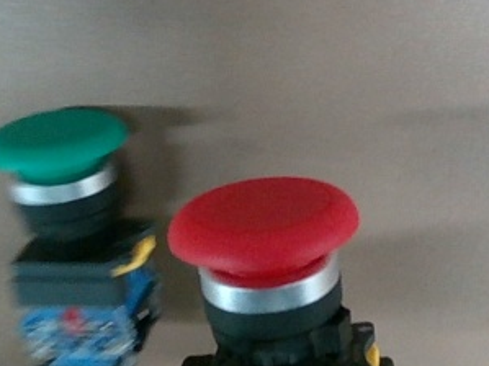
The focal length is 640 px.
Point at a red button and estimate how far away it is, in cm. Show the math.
Position in the image: (257, 231)
Edge pixels: (169, 232), (354, 232)
Apparent size = 354 - 169 = 185 px
Actual size ≈ 3.8 cm
Depth = focal length * actual size / apparent size = 640 * 3.8 / 185 = 13.1 cm
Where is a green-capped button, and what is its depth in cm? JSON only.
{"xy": [51, 147], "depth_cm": 18.2}
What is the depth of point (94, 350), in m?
0.202
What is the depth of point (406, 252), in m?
0.215
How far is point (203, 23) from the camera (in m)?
0.193
